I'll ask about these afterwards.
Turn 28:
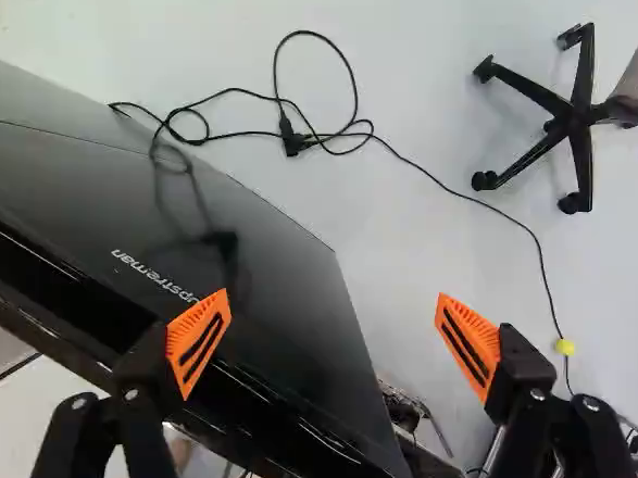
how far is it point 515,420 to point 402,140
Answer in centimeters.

94.6

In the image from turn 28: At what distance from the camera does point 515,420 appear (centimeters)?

8.9

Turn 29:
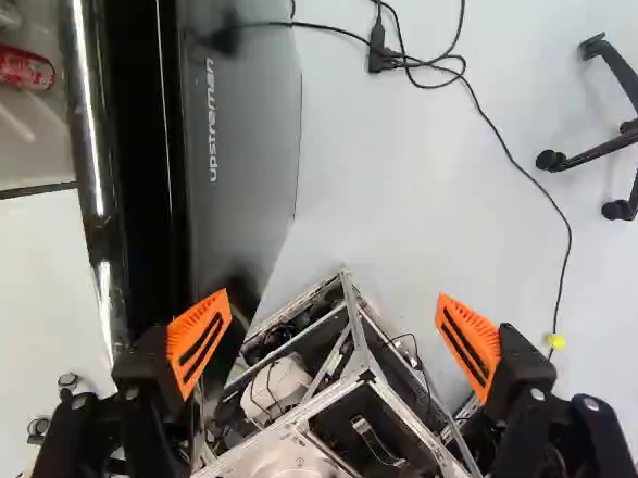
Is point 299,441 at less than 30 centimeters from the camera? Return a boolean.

False

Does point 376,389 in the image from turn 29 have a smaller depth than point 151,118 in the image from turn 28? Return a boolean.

True

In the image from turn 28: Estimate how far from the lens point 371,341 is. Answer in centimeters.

100.8

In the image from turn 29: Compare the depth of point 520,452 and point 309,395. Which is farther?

point 309,395

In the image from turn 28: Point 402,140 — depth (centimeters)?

90.8

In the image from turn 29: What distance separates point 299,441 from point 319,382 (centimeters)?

10.6

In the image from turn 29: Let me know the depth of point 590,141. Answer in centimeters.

87.5

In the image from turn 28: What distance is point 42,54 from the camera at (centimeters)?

83.6

